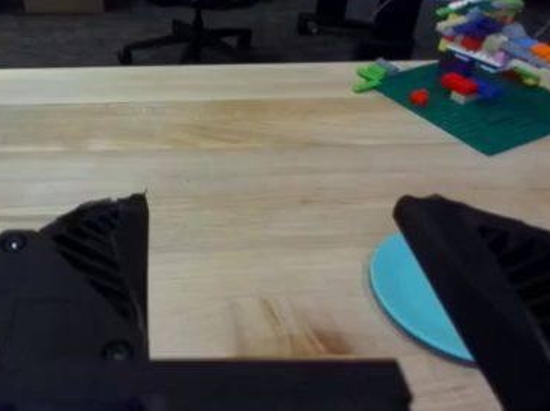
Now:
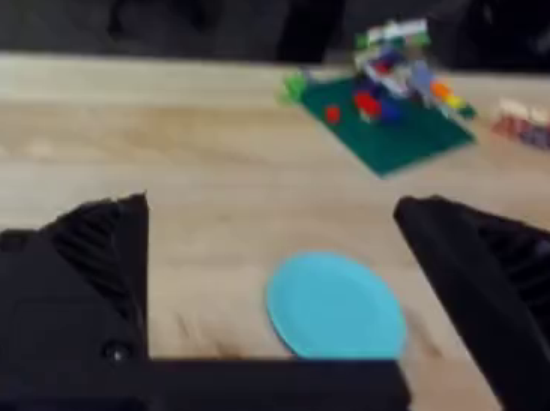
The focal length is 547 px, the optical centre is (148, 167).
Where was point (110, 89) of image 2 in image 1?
[172, 90]
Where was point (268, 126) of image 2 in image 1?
[347, 114]
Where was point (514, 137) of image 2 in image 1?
out of view
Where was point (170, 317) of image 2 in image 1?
[255, 303]
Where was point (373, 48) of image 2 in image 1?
[456, 17]
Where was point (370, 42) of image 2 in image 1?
[452, 11]
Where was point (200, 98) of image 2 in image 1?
[269, 93]
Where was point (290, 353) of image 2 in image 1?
[407, 337]
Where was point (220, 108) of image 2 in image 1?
[291, 101]
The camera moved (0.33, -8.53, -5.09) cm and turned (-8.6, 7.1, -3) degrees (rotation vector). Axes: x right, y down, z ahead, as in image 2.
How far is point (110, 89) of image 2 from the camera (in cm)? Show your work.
Match in image 1: (172, 90)
Lens distortion: small
Corrected for the turn = (172, 90) rotated by (8.6, -7.1, 3) degrees = (110, 3)
Disparity in y = 3 − 89 = -86 px
Pixels from centre = 3 − 167 = -164 px
Depth = (focal length × move down − pixels from centre × move ahead) / disparity = (547 × (-8.53) − (-164) × (-5.09)) / (-86) = (-4665.91 − 834.76) / (-86) = -5500.67 / (-86) = 64.0 cm
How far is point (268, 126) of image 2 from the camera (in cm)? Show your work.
Match in image 1: (347, 114)
Lens distortion: small
Corrected for the turn = (347, 114) rotated by (8.6, -7.1, 3) degrees = (282, 42)
Disparity in y = 42 − 126 = -84 px
Pixels from centre = 42 − 167 = -125 px
Depth = (focal length × move down − pixels from centre × move ahead) / disparity = (547 × (-8.53) − (-125) × (-5.09)) / (-84) = (-4665.91 − 636.25) / (-84) = -5302.16 / (-84) = 63.1 cm
